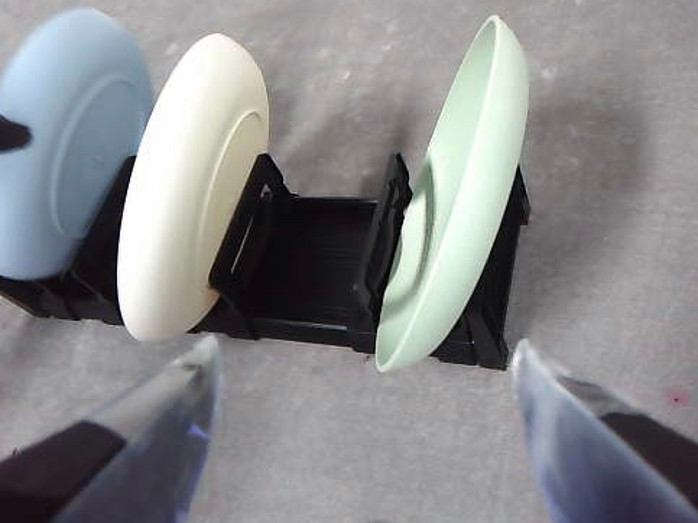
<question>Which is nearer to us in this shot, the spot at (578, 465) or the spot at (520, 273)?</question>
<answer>The spot at (578, 465).</answer>
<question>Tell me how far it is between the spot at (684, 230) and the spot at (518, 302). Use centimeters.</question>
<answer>11.0 cm.</answer>
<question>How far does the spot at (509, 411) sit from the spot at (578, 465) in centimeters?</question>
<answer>28.9 cm.</answer>
